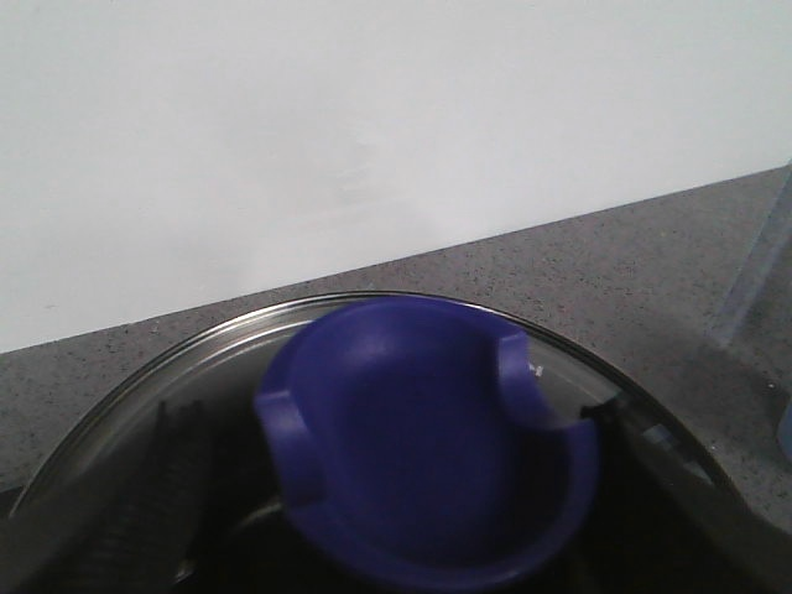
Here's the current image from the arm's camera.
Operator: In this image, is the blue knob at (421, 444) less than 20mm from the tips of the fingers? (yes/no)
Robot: yes
